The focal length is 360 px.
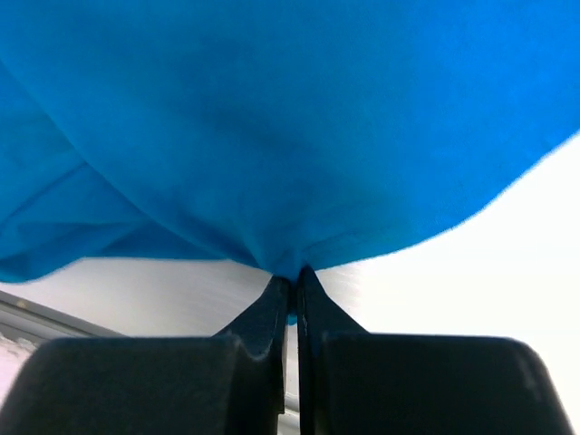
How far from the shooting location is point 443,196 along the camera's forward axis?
127 millimetres

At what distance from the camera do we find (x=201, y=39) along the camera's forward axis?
10.7 centimetres

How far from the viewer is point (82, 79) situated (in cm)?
11.4

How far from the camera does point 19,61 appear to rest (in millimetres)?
111

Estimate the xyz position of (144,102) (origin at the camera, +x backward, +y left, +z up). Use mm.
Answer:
(-115, 49, 38)

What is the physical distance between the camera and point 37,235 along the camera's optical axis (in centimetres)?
12.4

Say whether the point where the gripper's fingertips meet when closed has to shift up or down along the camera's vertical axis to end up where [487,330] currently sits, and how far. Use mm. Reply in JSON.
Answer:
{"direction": "down", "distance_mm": 26}

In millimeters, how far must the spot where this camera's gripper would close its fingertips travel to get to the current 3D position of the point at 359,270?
29

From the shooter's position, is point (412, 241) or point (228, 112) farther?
point (412, 241)

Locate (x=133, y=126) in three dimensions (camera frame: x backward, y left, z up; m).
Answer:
(-0.118, 0.053, 0.031)

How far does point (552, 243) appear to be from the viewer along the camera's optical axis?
0.140m

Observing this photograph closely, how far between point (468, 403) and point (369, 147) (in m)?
0.096

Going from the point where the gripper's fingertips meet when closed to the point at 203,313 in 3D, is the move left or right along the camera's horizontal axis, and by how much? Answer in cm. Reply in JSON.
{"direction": "left", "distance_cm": 4.0}

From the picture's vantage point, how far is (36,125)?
12.4cm

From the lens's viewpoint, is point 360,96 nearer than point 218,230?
Yes

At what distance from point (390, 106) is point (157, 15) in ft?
0.248

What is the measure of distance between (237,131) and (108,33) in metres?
0.049

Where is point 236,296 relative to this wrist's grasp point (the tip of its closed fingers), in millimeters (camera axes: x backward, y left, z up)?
(-10, 24, -11)

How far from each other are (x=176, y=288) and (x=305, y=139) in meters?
0.091

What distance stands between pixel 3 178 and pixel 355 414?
0.502ft

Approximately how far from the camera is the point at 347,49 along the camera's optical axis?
10.5 cm

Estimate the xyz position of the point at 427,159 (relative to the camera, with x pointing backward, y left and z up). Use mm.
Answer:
(-120, -45, 21)

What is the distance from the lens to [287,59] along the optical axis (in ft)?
0.352
